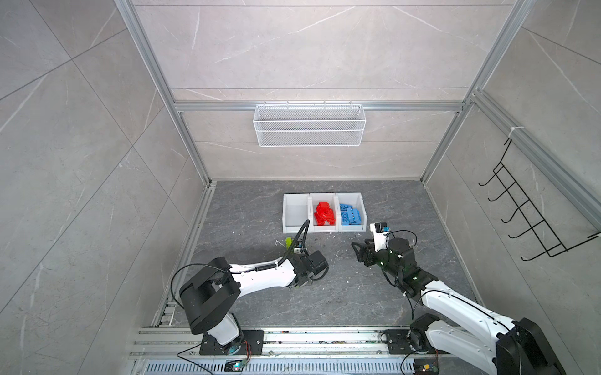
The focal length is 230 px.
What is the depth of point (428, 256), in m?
0.96
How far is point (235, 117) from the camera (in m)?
0.99
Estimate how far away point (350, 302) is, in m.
0.84
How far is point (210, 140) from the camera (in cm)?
108.7
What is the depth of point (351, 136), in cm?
99.6
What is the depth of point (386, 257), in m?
0.71
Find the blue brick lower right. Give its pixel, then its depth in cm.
(351, 216), 101.3 cm
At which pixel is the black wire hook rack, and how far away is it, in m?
(500, 171), 0.791 m
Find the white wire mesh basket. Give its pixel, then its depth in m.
(340, 127), 0.903 m
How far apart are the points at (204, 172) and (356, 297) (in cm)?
95.3
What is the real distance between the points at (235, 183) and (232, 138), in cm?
25.3
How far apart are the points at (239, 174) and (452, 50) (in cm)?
105.7
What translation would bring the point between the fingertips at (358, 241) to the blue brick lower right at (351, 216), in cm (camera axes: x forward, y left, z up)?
17.1, -0.6, 8.2
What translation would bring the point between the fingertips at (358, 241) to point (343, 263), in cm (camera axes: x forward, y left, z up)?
9.0, 3.9, -10.7
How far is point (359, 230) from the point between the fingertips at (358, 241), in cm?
18.1
